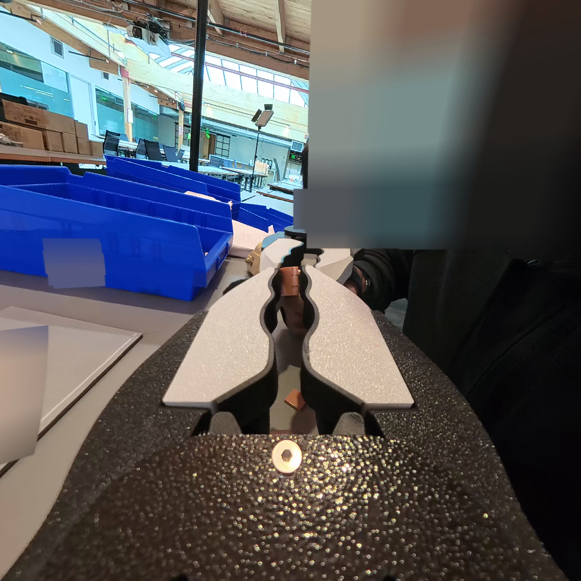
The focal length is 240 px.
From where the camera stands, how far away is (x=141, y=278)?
0.974 ft

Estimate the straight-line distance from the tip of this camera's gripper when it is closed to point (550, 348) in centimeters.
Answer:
18.0

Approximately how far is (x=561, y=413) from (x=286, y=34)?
6468mm

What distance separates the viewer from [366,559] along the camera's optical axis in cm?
3.7

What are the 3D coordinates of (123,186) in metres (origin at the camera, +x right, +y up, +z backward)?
(-0.292, 0.182, -0.426)

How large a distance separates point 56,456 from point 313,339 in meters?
0.175

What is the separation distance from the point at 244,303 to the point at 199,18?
67.33 inches

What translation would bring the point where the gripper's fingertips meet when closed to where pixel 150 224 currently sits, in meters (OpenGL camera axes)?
(-0.149, 0.059, -0.117)

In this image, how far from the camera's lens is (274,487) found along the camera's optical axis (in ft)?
0.147

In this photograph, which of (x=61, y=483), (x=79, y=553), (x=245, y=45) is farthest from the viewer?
(x=245, y=45)

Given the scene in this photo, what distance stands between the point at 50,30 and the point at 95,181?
7760 mm

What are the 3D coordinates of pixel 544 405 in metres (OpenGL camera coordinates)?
(0.162, -0.074, -0.156)

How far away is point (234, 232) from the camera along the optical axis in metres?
0.531

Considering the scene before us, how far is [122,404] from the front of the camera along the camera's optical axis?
6.2 centimetres

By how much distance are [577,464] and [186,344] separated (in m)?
0.220

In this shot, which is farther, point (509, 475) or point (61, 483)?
point (509, 475)

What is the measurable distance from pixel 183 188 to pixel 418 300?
1.906 ft

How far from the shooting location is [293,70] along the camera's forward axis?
4.802 meters

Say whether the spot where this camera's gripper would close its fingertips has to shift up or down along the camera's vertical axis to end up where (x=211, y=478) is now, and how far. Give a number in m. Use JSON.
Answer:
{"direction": "down", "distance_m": 0.046}

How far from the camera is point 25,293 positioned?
0.854 ft

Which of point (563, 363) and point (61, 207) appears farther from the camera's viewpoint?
point (61, 207)

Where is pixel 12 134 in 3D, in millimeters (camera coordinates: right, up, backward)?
(-1992, 1119, -1749)

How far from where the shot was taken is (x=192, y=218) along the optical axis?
454mm

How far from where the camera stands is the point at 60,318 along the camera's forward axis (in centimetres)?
23.6

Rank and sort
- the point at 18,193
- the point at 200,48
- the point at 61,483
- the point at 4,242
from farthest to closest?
1. the point at 200,48
2. the point at 4,242
3. the point at 18,193
4. the point at 61,483

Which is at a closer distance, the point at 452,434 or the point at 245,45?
the point at 452,434

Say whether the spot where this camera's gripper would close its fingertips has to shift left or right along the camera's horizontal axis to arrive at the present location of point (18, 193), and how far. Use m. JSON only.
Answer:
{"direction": "left", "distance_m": 0.268}
